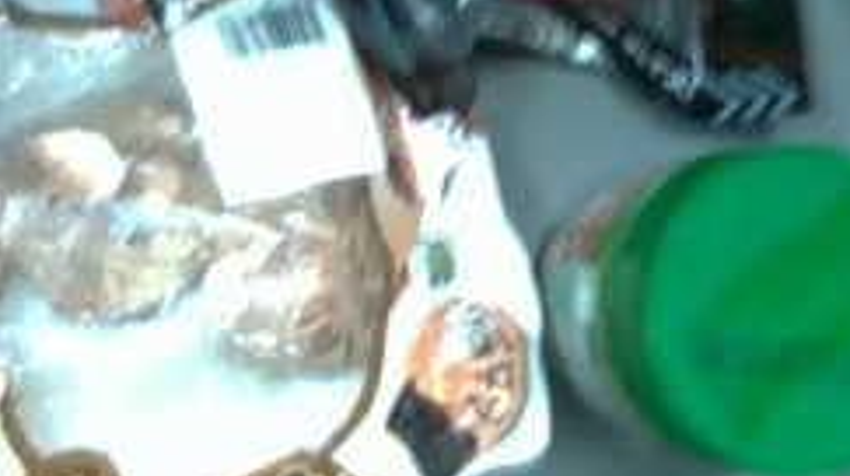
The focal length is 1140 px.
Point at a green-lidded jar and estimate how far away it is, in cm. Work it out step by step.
Location: (746, 281)
Endpoints: (748, 152), (748, 470)
Size in the image = 470 - 152 = 318 px
Physical size ≈ 6.0 cm
Depth = focal length · physical size / size in the image = 1140 · 6.0 / 318 = 21.5 cm
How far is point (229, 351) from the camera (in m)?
0.245
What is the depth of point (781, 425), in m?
0.216
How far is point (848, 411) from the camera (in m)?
0.219
